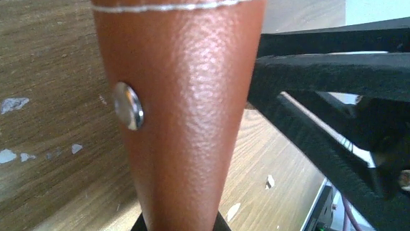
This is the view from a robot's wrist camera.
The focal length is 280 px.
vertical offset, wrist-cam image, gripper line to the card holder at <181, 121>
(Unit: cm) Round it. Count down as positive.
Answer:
-6
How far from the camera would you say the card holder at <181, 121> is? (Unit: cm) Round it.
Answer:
4
